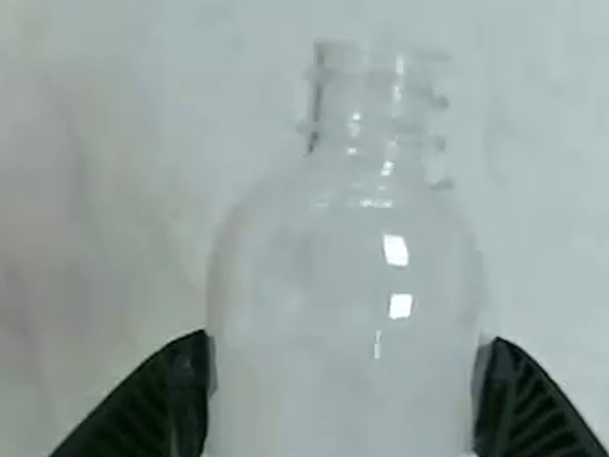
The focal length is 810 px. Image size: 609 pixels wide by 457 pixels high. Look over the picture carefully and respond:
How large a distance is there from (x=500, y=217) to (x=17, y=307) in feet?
0.468

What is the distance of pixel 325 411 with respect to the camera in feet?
0.454

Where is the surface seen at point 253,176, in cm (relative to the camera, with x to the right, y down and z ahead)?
(-1.5, -1.5, 24.2)

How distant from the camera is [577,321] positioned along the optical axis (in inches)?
9.29

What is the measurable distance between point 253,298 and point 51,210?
0.384 feet

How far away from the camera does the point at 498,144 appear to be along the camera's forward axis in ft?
0.806

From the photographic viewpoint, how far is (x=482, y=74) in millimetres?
250

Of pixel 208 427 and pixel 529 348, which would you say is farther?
pixel 529 348

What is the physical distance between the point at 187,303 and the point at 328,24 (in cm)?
9.5

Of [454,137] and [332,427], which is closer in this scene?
[332,427]

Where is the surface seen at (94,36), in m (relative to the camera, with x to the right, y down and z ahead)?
(-0.062, -0.056, 0.248)

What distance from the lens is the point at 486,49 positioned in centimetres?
25.2

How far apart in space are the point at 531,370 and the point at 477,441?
0.054 ft

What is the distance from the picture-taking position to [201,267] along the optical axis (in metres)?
0.236

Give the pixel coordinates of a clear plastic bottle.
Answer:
(343, 260)

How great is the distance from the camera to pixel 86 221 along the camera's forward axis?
238 mm

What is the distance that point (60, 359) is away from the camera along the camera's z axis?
230 mm
